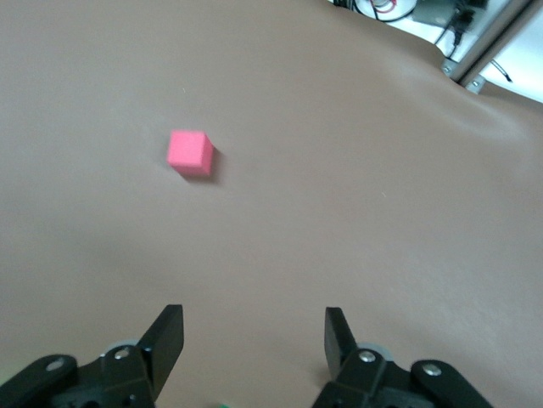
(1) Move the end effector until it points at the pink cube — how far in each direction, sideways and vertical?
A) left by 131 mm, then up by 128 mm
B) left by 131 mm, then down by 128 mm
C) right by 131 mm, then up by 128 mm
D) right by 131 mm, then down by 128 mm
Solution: A
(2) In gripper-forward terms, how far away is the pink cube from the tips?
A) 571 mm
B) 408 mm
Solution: B
